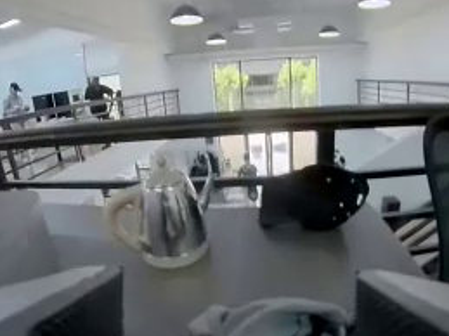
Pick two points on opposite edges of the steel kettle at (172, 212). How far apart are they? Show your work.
Real size ~ 18.8 cm
Opposite edges: (137, 184), (206, 241)
Size in the image = sqrt((206 - 137)**2 + (241 - 184)**2) = 89 px
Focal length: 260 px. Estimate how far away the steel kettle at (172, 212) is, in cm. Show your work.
Distance = focal length * real size / size in the image = 260 * 18.8 / 89 = 54.9 cm
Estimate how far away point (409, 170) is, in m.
0.801
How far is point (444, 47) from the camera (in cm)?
376.2
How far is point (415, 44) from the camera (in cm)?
458.0
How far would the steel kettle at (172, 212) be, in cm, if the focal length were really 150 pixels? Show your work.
Distance = focal length * real size / size in the image = 150 * 18.8 / 89 = 31.7 cm
